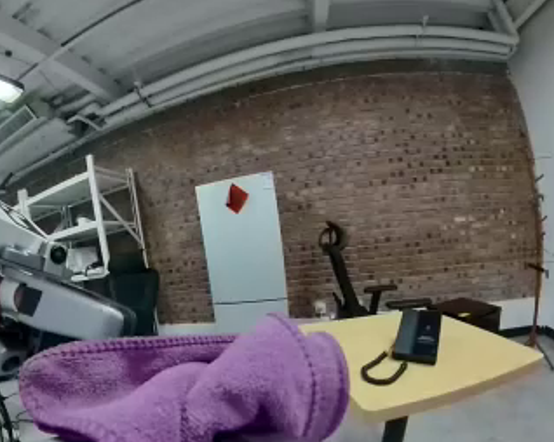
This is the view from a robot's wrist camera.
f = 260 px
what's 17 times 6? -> 17 times 6 is 102.
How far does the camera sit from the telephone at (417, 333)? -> 0.69m.
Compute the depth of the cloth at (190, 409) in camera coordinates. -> About 0.07m from the camera.
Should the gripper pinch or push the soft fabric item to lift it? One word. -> Pinch
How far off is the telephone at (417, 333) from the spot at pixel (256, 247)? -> Around 1.15m, point to point.
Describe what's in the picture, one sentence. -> A purple cloth is in the foreground beside a yellowish table with a black phone on it, in a room with a brick wall, a white fridge, a shelf and an office chair.
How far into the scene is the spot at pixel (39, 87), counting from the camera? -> I'd estimate 1.74m.
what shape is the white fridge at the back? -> tall rectangular box
